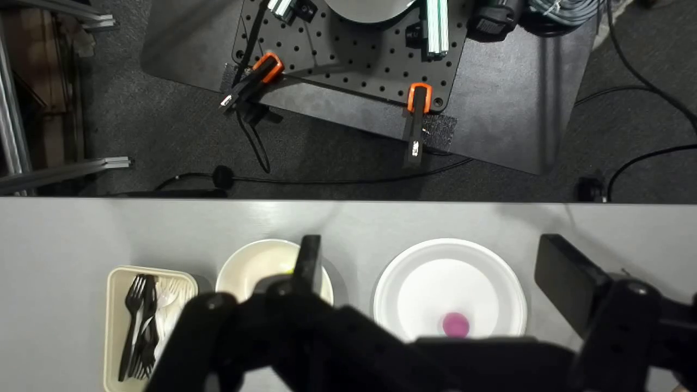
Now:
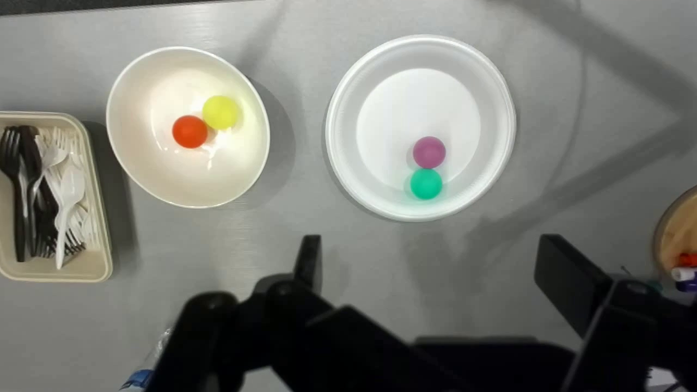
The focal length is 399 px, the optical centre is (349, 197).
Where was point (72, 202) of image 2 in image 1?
hidden
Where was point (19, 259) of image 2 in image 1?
[120, 379]
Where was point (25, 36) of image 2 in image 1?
[168, 215]
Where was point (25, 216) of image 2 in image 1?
[133, 344]
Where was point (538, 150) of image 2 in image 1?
[547, 329]
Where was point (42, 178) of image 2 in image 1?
[153, 316]
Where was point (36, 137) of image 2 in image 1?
[156, 283]
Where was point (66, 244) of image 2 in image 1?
hidden
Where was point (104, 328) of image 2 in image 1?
out of view
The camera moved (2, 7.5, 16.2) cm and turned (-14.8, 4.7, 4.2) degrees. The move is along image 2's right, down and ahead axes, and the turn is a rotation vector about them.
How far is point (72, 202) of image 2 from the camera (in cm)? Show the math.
In image 1: hidden, so can't triangulate
Depth by eye ≈ 52.8 cm
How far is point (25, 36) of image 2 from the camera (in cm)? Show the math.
In image 1: (168, 215)
Lens distortion: small
Without the rotation = (168, 215) rotated by (14.8, -4.7, -4.2) degrees = (121, 125)
Shift in x = 121 - 25 = 96 px
Pixels from centre = 121 - 349 = -228 px
Depth = (focal length · move right - pixels from centre · move ahead) / shift = (399 · 2 - (-228) · 16.2) / 96 = (798 - (-3693.6)) / 96 = 4491.6 / 96 = 46.8 cm
